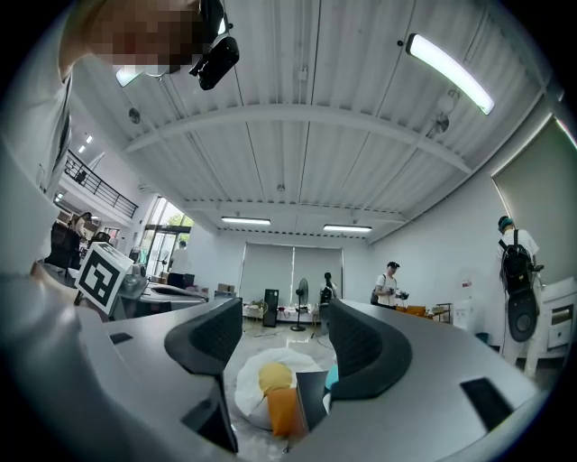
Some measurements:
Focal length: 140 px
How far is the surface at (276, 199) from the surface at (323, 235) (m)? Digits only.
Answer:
2.45
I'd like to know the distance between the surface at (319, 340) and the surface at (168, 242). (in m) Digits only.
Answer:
6.81
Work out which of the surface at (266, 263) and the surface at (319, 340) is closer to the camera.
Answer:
surface at (319, 340)
